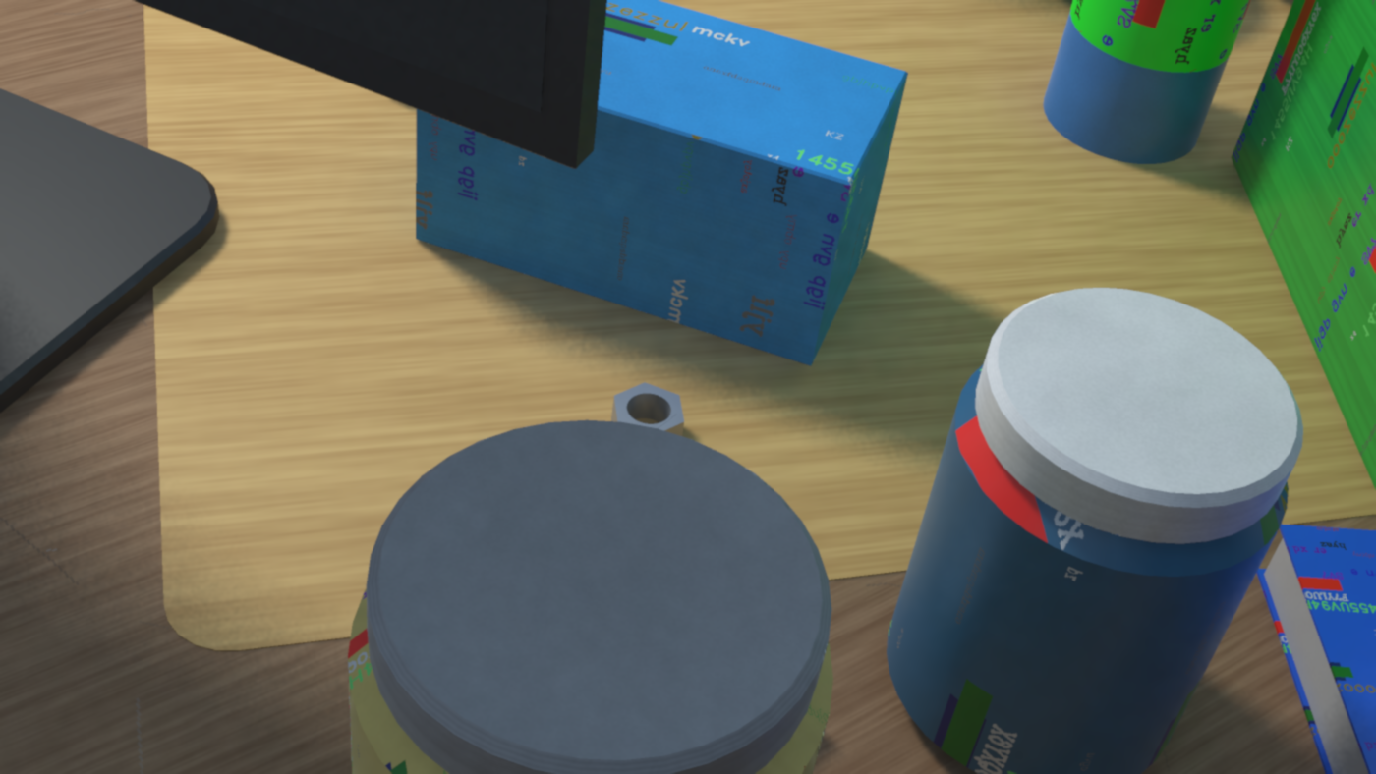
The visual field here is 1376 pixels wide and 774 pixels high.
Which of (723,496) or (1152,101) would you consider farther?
(1152,101)

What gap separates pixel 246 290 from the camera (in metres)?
0.521

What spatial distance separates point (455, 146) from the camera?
20.36 inches

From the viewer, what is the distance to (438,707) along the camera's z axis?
10.05 inches

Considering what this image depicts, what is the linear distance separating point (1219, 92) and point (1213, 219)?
9.0 cm

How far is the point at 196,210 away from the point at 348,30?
0.188 m

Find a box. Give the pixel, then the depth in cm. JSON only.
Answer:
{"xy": [687, 180], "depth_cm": 49.5}

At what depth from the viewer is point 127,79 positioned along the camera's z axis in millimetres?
596

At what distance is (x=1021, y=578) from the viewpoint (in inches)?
14.53

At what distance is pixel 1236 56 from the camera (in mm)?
696

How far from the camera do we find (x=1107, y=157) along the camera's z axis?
0.629m

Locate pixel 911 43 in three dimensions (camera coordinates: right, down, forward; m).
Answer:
(0.089, -0.137, 0.674)

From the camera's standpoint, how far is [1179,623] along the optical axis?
0.369 metres

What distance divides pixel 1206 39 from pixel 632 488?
384 millimetres

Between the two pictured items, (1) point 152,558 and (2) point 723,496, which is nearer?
(2) point 723,496

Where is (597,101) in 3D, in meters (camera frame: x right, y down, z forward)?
(-0.019, -0.060, 0.354)

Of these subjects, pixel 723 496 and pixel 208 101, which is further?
pixel 208 101

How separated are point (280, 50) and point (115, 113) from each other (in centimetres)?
23.2
